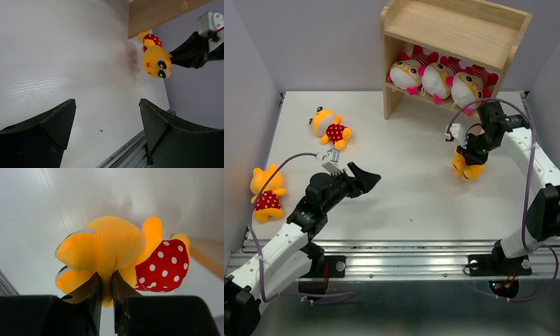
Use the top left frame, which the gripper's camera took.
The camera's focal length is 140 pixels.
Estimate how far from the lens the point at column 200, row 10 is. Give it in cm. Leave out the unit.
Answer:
65.7
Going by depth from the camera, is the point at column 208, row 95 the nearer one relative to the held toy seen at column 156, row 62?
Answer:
no
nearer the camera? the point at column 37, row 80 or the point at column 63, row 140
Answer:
point at column 63, row 140
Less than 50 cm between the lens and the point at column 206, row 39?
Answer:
yes
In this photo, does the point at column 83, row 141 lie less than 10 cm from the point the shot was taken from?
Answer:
no
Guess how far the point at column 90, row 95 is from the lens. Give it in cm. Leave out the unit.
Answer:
33.9
